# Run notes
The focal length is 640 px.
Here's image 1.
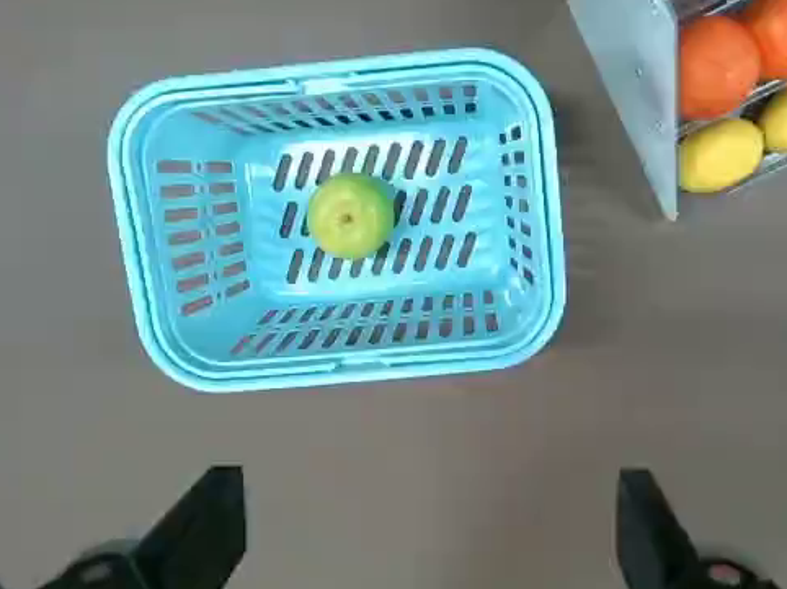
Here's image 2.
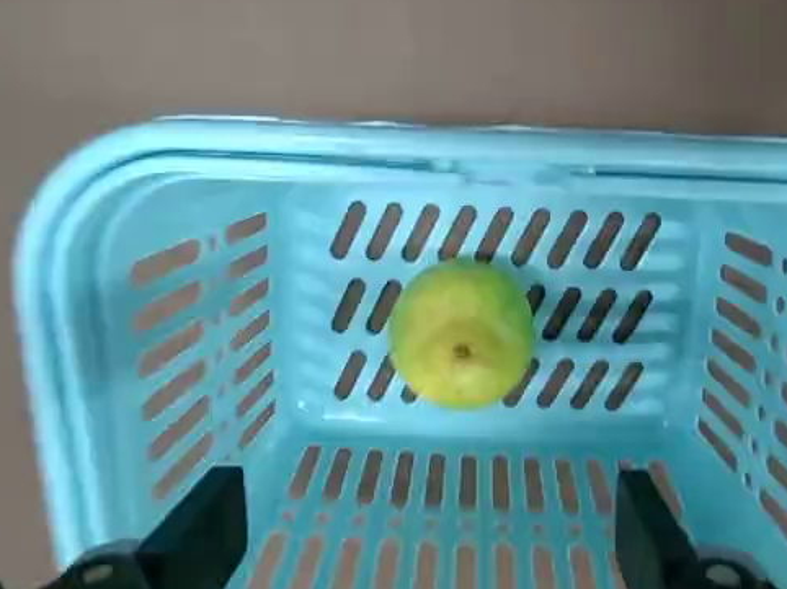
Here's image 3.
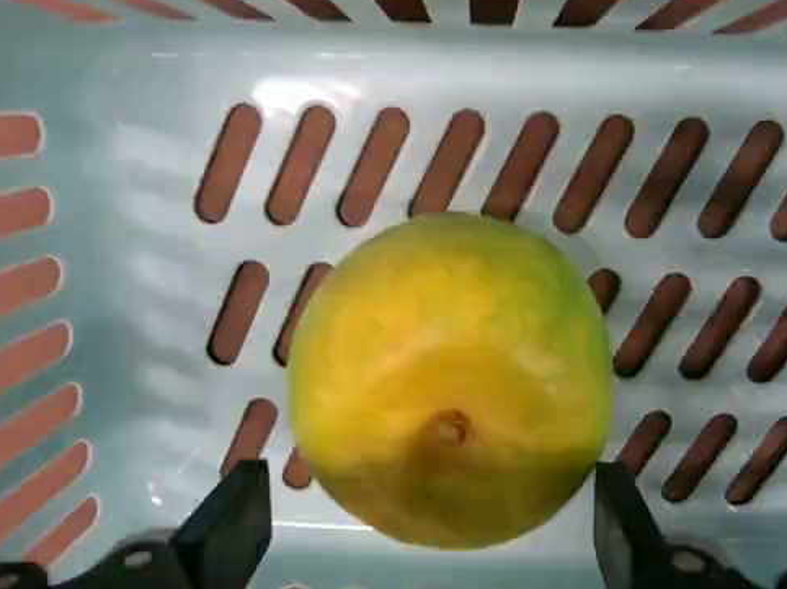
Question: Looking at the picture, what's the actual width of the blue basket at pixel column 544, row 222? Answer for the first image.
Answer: ~0.320 m

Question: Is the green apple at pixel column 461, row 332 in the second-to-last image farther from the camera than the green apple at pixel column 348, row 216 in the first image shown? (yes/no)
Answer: no

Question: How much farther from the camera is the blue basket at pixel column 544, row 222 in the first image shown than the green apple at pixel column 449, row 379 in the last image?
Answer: 0.331 m

